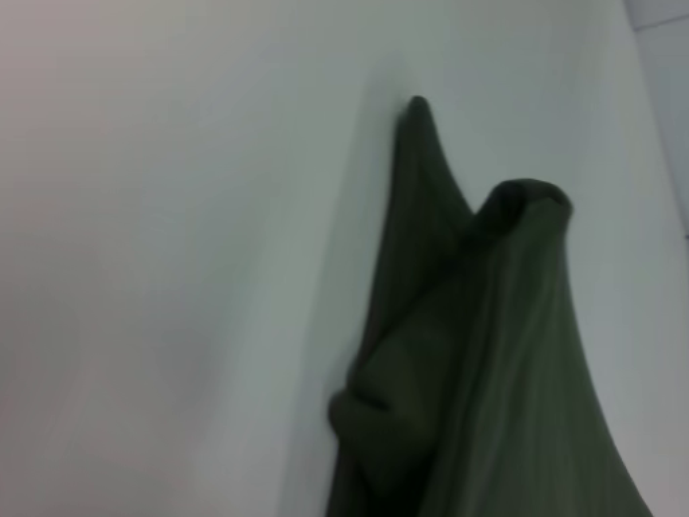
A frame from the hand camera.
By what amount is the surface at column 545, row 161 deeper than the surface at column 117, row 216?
34.2 cm
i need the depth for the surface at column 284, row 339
22.3 cm
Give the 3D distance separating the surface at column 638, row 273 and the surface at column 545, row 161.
30.8 cm
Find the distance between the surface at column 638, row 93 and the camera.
94.6 cm
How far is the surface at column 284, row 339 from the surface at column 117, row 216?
6.6 cm
